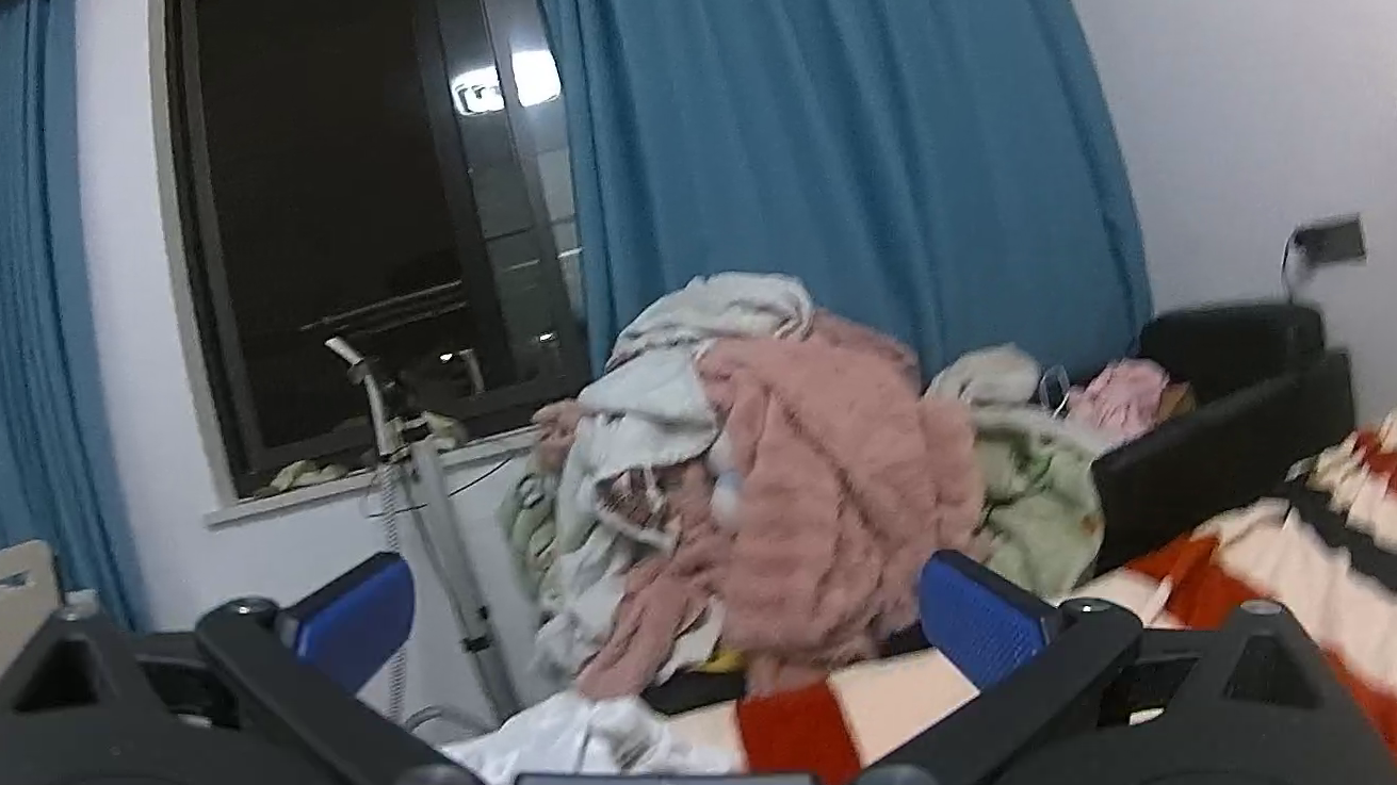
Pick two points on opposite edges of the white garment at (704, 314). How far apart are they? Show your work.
Physical size ≈ 36.5 cm
Endpoints: (624, 329), (810, 296)
Size in the image = √((810 − 624)² + (329 − 296)²) = 189 px
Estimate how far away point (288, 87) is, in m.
1.79
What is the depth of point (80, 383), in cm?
156.5
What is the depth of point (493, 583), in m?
1.59
